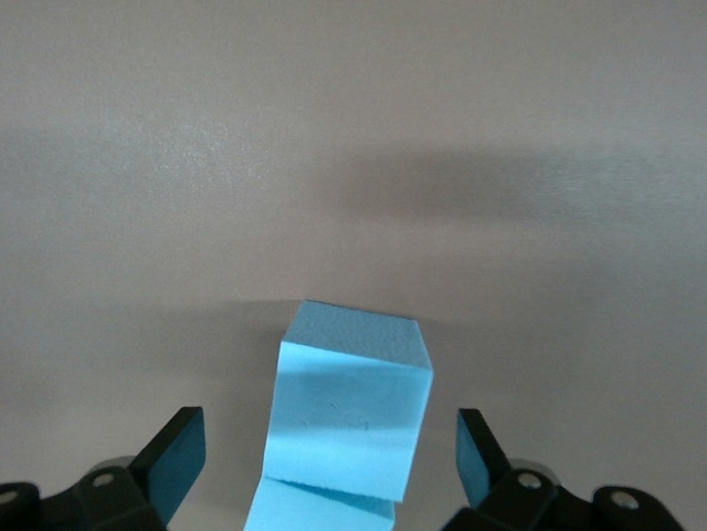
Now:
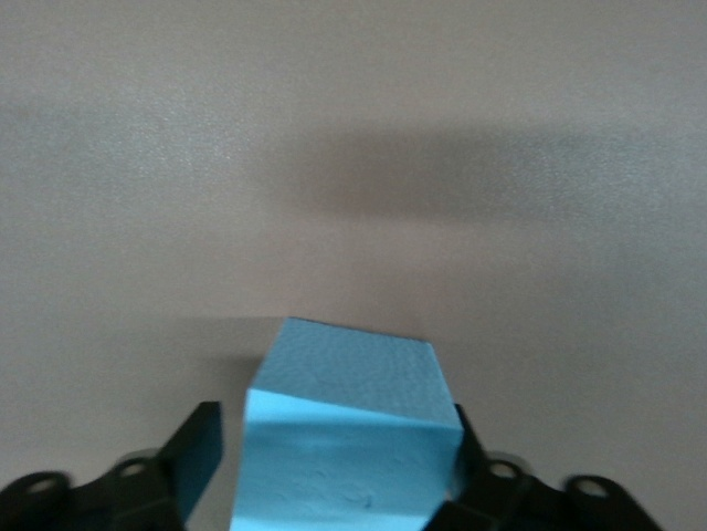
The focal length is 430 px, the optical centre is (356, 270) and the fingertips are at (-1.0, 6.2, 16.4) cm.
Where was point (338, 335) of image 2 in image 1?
[344, 313]
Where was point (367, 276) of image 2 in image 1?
[366, 267]
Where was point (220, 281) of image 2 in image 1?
[251, 272]
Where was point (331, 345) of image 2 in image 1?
[339, 319]
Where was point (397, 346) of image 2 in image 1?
[389, 321]
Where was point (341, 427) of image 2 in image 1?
[345, 369]
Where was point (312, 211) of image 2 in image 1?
[324, 217]
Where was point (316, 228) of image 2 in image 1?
[326, 230]
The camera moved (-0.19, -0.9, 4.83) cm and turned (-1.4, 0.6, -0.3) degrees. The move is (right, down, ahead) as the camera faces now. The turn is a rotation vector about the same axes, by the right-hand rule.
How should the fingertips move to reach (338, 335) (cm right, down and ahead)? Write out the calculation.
In image 1: (344, 313)
Lens distortion: small
Corrected for the turn = (344, 313) rotated by (1.4, -0.6, 0.3) degrees = (339, 302)
Shift in y = 302 - 335 = -33 px
Pixels from centre = 302 - 270 = 32 px
Depth = (focal length * move down - pixels from centre * move ahead) / shift = (430 * (-0.9) - 32 * 4.83) / (-33) = (-387 - 154.56) / (-33) = -541.56 / (-33) = 16.4 cm
Right of the camera = (x - centre x) * depth / focal length = (338 - 356) * 16.4 / 430 = -0.7 cm
Down from the camera = (y - centre y) * depth / focal length = (335 - 270) * 16.4 / 430 = 2.5 cm
From the fingertips = (right, down, depth) - fingertips = (-0.7, 2.5, 16.4) - (-1.0, 6.2, 16.4) = (0.3, -3.7, 0.0) cm
Between the fingers? no
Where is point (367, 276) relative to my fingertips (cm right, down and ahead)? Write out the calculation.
In image 1: (366, 267)
Lens distortion: small
Corrected for the turn = (366, 267) rotated by (1.4, -0.6, 0.3) degrees = (362, 257)
Shift in y = 257 - 276 = -19 px
Pixels from centre = 257 - 270 = -13 px
Depth = (focal length * move down - pixels from centre * move ahead) / shift = (430 * (-0.9) - (-13) * 4.83) / (-19) = (-387 - (-62.79)) / (-19) = -324.21 / (-19) = 17.1 cm
Right of the camera = (x - centre x) * depth / focal length = (367 - 356) * 17.1 / 430 = 0.4 cm
Down from the camera = (y - centre y) * depth / focal length = (276 - 270) * 17.1 / 430 = 0.2 cm
From the fingertips = (right, down, depth) - fingertips = (0.4, 0.2, 17.1) - (-1.0, 6.2, 16.4) = (1.4, -6.0, 0.7) cm
Between the fingers? no
